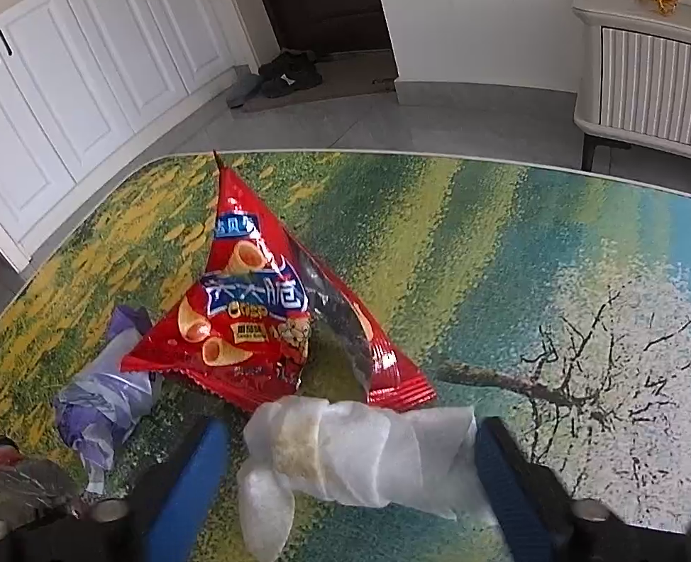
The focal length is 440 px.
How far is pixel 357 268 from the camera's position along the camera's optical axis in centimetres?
19.0

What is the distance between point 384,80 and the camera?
1.58 m

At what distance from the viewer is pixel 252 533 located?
0.364 ft

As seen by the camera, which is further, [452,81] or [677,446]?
[452,81]

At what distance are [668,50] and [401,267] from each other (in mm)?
845

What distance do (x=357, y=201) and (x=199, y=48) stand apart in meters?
2.15

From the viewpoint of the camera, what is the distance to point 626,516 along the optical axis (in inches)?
3.59

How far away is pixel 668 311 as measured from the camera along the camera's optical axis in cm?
13.0

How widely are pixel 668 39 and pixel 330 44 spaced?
1.78 metres

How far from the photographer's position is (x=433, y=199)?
8.24 inches

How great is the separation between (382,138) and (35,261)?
1386 millimetres

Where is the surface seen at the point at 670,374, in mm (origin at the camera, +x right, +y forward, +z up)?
(110, 115, -29)

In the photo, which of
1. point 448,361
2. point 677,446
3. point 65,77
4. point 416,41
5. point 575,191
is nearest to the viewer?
point 677,446

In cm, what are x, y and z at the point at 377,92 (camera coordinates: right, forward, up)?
(11.5, 151.3, 69.9)

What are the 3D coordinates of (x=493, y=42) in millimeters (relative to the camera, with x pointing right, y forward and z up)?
(414, 1060, 685)

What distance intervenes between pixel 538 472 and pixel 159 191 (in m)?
0.32

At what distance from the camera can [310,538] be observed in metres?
0.12

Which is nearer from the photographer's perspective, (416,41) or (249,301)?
(249,301)

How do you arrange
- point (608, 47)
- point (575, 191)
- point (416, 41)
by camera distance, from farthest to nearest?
point (416, 41) > point (608, 47) > point (575, 191)

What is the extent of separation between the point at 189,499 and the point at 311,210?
0.17 meters

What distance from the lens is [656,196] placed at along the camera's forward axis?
170mm

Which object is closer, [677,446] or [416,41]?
[677,446]

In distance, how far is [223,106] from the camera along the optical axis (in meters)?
1.91
